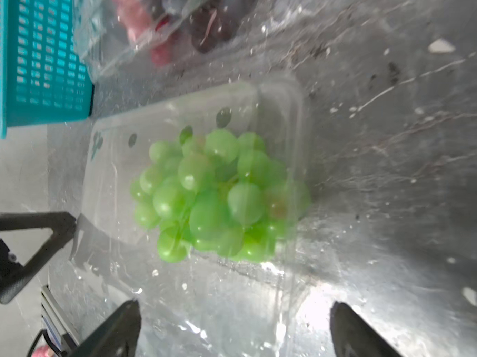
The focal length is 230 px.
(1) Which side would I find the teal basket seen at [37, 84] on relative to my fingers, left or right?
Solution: Confirmed: left.
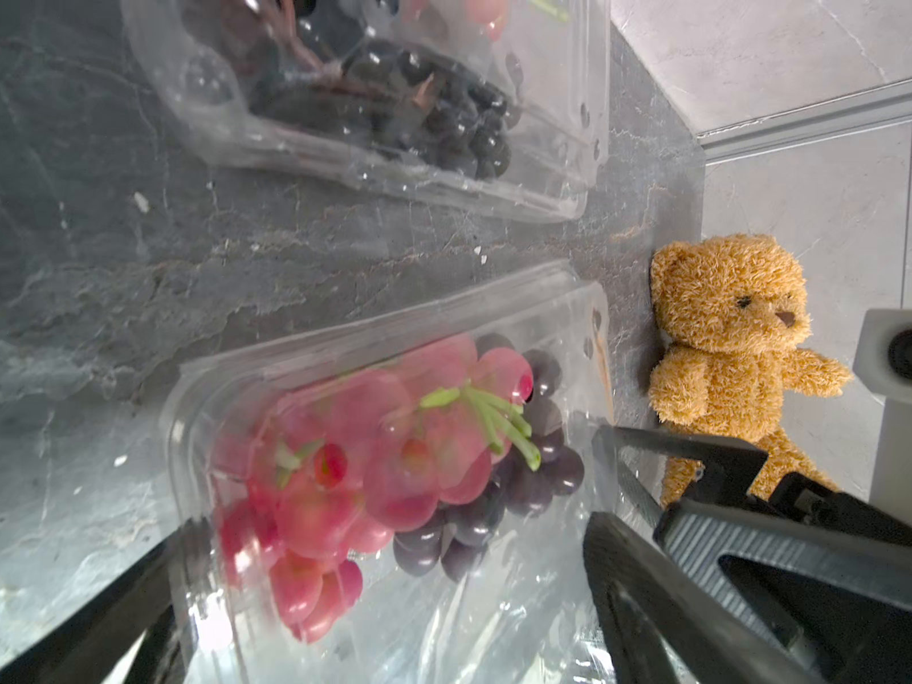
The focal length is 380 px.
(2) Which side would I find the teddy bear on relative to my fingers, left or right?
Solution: Confirmed: right.
